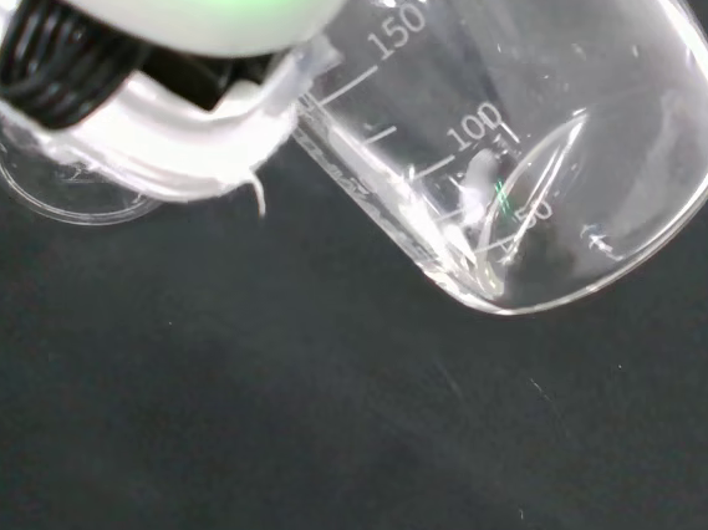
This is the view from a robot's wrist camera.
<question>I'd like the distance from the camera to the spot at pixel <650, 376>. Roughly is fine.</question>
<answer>The camera is 29 cm from the spot at pixel <650, 376>.</answer>
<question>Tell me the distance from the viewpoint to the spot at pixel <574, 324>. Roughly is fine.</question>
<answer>It's 29 cm away.</answer>
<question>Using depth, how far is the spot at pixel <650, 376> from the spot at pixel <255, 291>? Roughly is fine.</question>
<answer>Estimated: 16 cm.</answer>
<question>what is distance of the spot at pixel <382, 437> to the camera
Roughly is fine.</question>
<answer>Somewhere near 25 cm.</answer>
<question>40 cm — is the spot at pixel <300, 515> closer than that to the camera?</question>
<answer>yes</answer>
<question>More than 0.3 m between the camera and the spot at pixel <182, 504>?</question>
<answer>no</answer>
